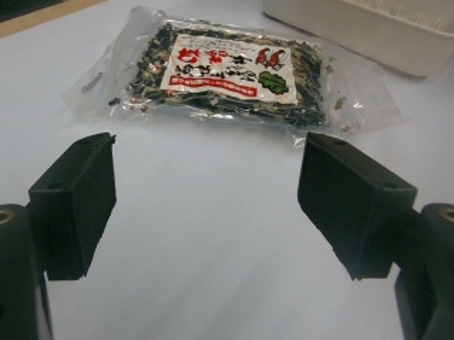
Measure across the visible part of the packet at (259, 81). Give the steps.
Physical span ≈ 29.0 cm
Endpoints: (101, 59), (392, 100)
Span in pixels = sqrt((392 - 101)^2 + (100 - 59)^2) = 294 px
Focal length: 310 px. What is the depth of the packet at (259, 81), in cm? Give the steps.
Depth = focal length * physical span / span in pixels = 310 * 29.0 / 294 = 30.6 cm
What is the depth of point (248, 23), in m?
0.384
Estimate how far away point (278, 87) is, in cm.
27.5
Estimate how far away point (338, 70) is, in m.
0.303
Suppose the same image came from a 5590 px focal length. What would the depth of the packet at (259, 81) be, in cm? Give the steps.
Depth = focal length * physical span / span in pixels = 5590 * 29.0 / 294 = 551.4 cm
